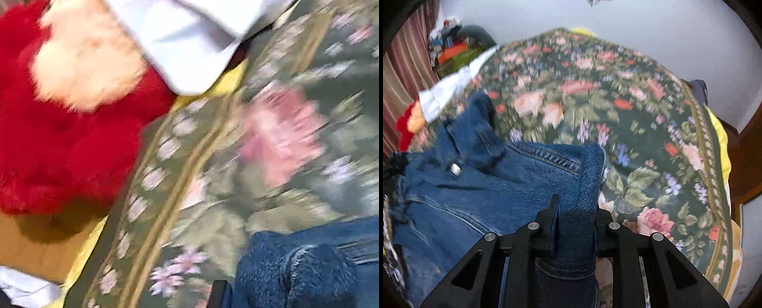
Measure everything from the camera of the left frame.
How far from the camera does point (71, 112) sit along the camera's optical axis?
25.6cm

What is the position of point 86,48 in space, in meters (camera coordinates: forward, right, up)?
(0.269, -0.091, 0.090)

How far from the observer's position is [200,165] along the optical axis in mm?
170

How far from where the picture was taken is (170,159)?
0.583ft

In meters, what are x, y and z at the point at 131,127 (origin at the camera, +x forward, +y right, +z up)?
(0.266, -0.047, 0.022)

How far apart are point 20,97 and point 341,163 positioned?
246 millimetres

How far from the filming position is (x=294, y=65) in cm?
22.4

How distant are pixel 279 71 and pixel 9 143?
0.210 metres

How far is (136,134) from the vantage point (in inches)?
10.45

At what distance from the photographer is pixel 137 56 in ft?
0.915

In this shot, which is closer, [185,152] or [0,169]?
[185,152]

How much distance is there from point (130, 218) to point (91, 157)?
0.342 ft

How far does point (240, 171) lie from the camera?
167 mm

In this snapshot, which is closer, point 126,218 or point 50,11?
point 126,218

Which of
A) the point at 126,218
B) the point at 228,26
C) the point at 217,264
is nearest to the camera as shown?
the point at 217,264

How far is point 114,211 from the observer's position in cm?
17.9

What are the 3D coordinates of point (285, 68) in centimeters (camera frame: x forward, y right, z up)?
(22.3, 6.4, 6.1)

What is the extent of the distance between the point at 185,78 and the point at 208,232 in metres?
0.173

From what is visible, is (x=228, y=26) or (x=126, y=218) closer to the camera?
(x=126, y=218)

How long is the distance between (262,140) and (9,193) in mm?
190

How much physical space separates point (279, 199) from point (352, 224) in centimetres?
3.8

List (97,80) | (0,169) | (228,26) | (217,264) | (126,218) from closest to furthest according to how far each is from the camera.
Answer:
(217,264) < (126,218) < (0,169) < (97,80) < (228,26)

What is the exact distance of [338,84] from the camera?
0.182 metres
